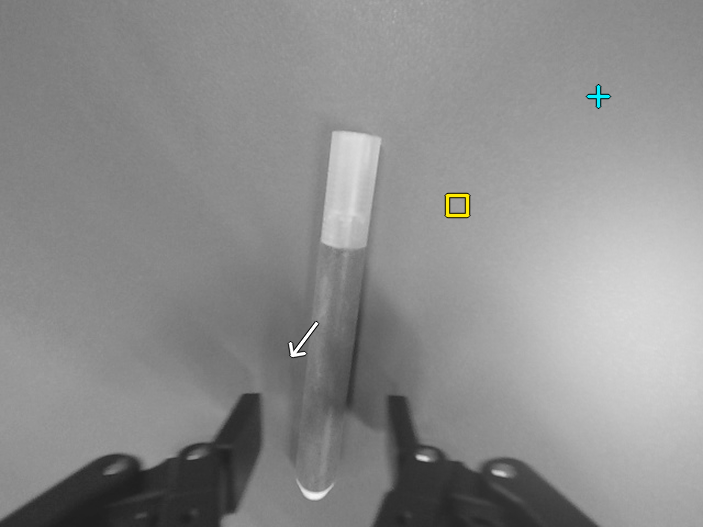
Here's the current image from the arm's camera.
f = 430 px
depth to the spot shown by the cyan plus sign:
0.129 meters
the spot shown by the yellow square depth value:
0.140 meters
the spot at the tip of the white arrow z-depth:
0.157 meters
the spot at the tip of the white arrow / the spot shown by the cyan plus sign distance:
0.132 meters
